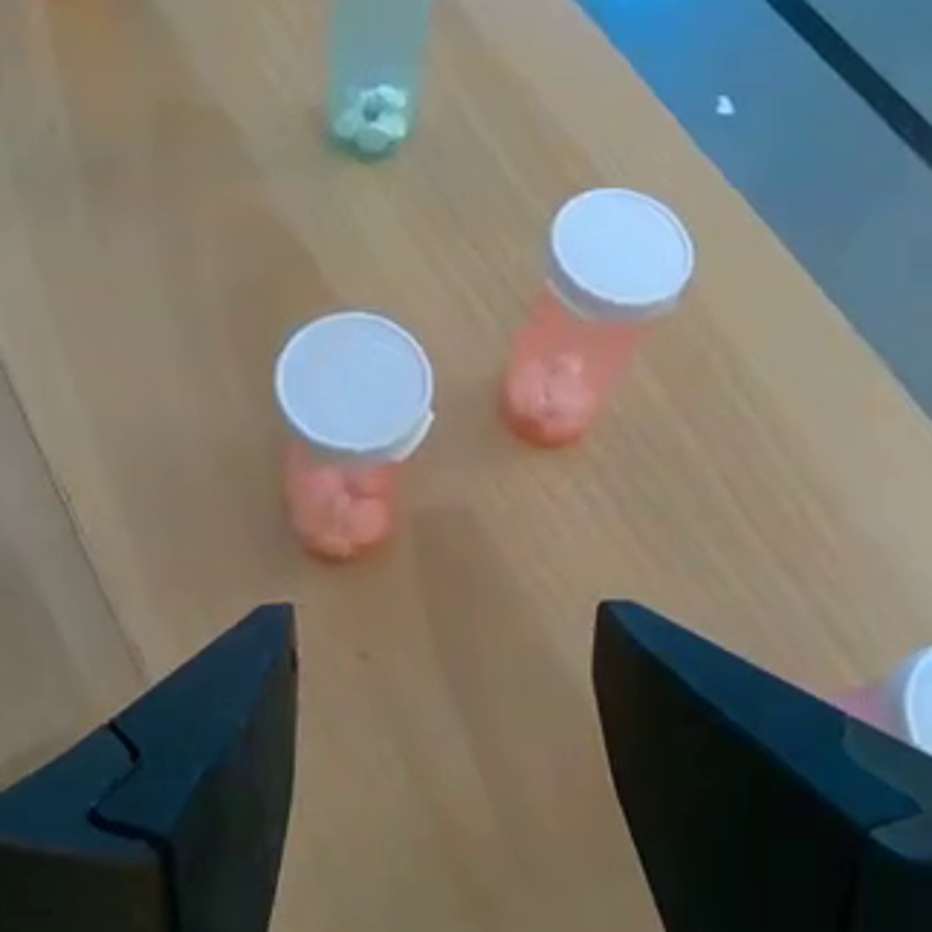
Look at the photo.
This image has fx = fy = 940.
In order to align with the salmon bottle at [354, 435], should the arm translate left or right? left
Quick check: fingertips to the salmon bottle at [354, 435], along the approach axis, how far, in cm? 4.8
